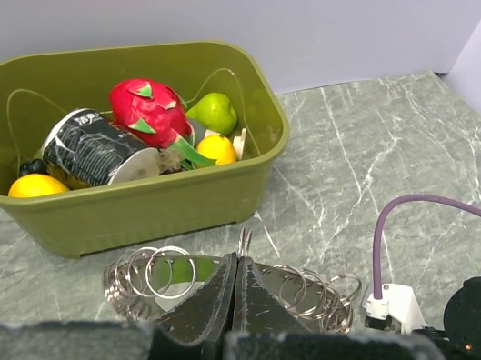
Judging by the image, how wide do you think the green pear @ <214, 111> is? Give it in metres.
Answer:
about 0.072 m
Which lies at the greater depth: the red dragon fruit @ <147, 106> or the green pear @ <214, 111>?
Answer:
the green pear
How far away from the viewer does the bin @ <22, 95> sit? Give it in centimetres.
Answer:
about 52.2 cm
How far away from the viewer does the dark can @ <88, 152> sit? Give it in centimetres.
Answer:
about 41.5 cm
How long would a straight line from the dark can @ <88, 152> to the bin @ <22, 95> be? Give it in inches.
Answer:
about 8.4 in
